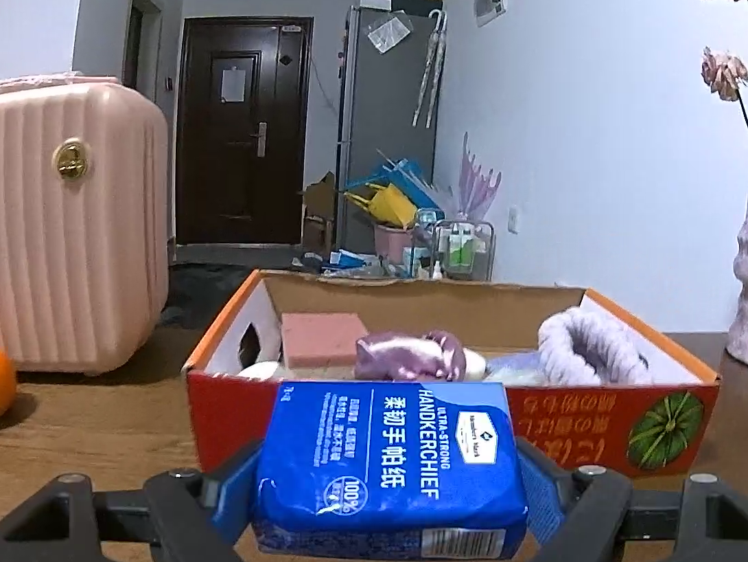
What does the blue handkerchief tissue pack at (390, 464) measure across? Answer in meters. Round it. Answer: about 0.07 meters
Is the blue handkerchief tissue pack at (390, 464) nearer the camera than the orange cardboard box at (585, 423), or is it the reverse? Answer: the blue handkerchief tissue pack
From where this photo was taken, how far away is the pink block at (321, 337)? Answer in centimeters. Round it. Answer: about 42 centimeters
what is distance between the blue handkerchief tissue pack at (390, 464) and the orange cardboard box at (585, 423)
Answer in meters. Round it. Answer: about 0.19 meters
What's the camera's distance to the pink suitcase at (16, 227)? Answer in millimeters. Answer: about 310 millimeters
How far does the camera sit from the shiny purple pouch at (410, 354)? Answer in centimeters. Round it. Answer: about 32 centimeters
